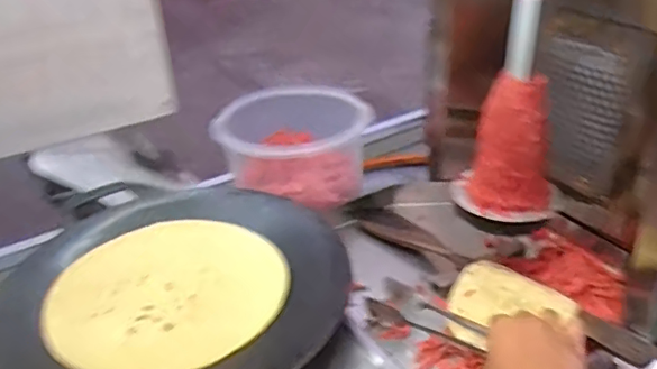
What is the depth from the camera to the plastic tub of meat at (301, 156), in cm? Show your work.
Edge pixels: (210, 122), (371, 122)
Actual span across the line of sight ≈ 23.6 cm
Span in pixels = 371 − 210 = 161 px
Focal length ≈ 640 px
Distance = focal length × actual span / span in pixels = 640 × 23.6 / 161 = 93.8 cm
